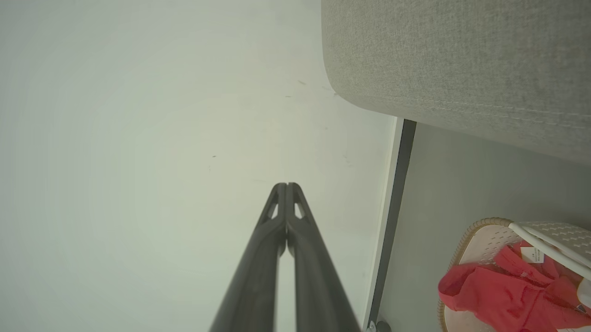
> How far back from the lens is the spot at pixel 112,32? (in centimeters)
46.6
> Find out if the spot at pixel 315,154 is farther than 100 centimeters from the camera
No
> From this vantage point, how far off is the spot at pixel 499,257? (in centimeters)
37.5
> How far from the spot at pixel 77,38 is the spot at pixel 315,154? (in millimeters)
616
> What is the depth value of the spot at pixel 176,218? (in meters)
0.684
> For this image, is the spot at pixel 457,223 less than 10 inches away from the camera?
No
